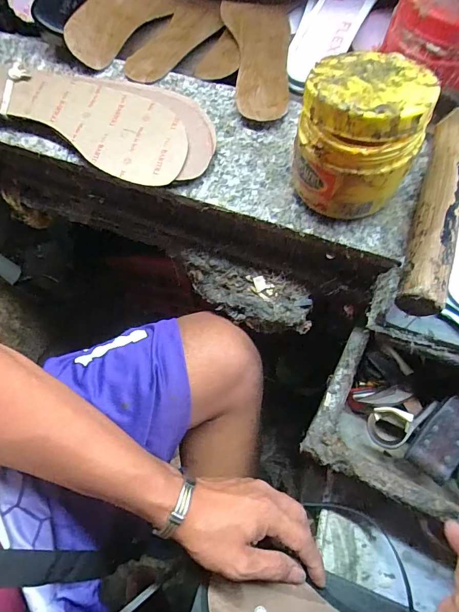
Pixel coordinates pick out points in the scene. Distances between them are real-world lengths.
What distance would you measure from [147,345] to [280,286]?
0.533 ft

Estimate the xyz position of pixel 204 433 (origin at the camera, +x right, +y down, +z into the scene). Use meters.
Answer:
(-0.031, 0.156, 0.463)

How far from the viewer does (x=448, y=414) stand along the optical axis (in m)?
0.363

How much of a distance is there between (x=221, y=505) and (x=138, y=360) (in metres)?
0.168

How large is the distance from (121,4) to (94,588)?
0.683 meters

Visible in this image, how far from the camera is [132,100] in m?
0.391

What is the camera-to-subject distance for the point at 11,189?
19.13 inches

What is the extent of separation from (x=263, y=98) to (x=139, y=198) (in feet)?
0.541

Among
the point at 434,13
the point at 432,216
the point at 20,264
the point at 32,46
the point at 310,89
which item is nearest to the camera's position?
the point at 310,89

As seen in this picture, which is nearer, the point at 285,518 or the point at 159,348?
the point at 285,518

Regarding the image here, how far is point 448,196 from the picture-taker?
30.1 cm

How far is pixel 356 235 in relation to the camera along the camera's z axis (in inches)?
13.43

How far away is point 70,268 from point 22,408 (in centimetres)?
85.9

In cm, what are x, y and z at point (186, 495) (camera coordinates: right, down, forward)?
(-3.9, 17.4, 34.7)

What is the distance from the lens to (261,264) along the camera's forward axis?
1.355ft

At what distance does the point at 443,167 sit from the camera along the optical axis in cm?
31.7

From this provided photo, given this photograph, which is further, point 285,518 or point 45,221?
point 45,221

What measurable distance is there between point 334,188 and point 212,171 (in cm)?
13.2

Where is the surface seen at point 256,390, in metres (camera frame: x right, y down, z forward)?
(0.033, 0.104, 0.467)

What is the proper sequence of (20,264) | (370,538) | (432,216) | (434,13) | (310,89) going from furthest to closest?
(20,264) → (370,538) → (434,13) → (432,216) → (310,89)

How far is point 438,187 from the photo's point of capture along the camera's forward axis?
30.8 centimetres

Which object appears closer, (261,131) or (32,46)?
(261,131)

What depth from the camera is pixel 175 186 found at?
1.209 feet
